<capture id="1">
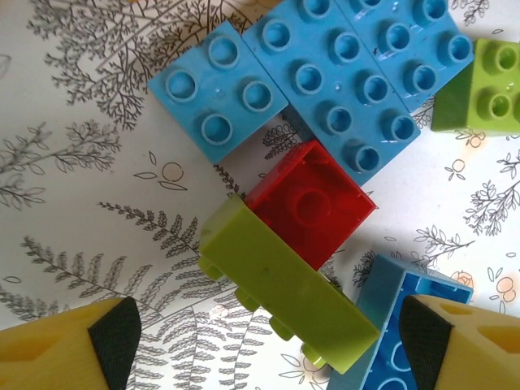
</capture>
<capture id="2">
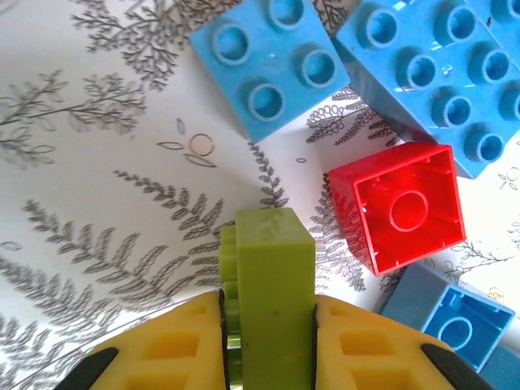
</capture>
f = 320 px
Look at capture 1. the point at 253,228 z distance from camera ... 92 mm
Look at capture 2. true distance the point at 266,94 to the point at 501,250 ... 120 mm
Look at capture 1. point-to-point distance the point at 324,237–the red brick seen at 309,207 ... 11 mm
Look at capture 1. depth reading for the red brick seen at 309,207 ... 106 mm
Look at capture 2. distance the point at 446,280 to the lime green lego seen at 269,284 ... 65 mm
